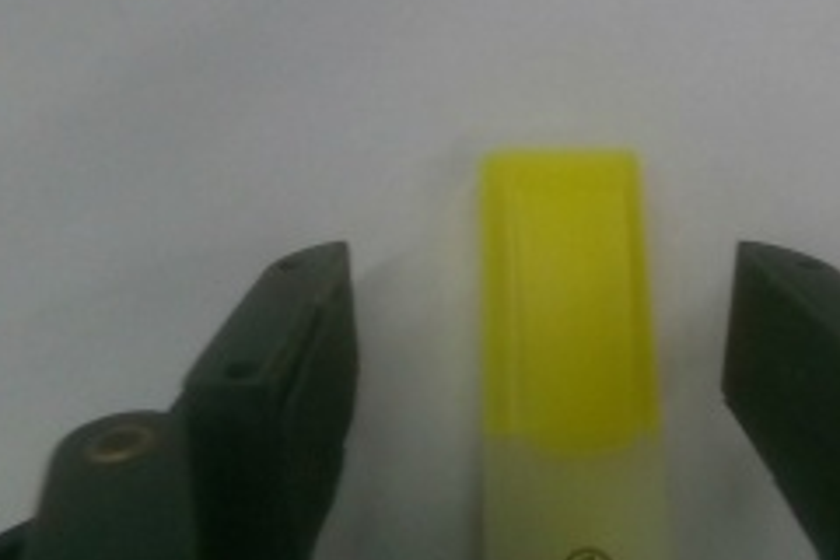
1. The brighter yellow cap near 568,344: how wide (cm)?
2.2 cm
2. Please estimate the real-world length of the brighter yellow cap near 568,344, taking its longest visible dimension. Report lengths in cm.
4.1 cm
